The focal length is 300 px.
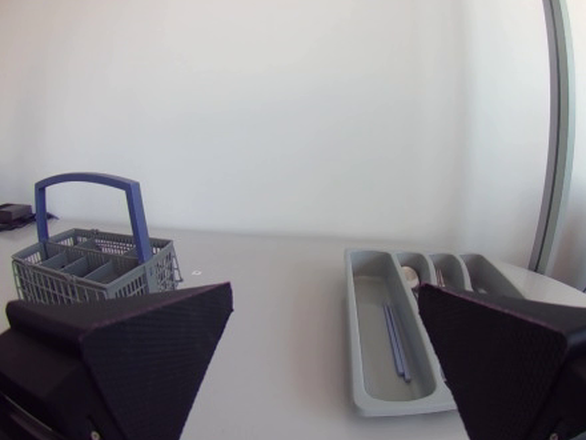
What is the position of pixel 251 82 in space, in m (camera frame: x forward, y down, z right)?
(0.741, -0.362, -0.118)

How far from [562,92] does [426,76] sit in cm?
36.9

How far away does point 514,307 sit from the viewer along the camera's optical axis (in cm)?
5.3

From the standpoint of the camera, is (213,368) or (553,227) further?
(553,227)

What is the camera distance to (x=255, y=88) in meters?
0.744

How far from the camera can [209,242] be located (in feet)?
2.455

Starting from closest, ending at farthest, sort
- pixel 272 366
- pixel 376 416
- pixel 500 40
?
pixel 376 416
pixel 272 366
pixel 500 40

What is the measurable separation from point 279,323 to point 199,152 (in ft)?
1.837

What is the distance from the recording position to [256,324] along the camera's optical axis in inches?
16.31

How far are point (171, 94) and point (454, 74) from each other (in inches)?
31.41

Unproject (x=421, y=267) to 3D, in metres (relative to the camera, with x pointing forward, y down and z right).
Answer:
(0.522, 0.089, 0.236)

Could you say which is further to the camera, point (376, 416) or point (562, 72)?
point (562, 72)

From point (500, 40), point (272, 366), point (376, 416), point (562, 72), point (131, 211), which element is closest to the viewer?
point (376, 416)

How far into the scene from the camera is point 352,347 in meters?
0.301

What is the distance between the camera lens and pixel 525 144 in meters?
0.695

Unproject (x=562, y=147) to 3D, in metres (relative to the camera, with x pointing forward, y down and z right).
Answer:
(0.462, -0.162, 0.596)

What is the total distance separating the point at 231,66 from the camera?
734 millimetres

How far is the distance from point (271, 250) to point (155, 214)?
1.331 feet

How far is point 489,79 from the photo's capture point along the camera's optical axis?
2.176ft

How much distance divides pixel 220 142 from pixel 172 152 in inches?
5.97

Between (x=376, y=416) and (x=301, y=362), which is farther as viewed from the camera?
(x=301, y=362)

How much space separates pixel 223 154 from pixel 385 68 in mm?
490

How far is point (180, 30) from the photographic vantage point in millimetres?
715
